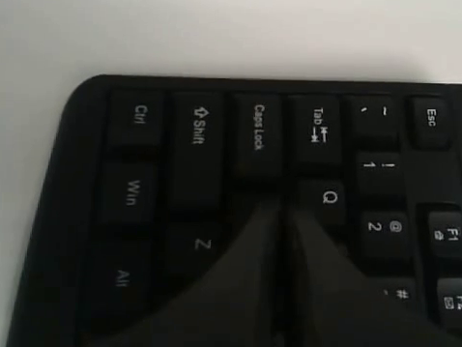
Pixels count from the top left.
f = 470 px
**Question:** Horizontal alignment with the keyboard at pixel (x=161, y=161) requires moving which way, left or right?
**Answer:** Left.

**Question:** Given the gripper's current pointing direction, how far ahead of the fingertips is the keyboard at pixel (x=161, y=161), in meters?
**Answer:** 0.032 meters.

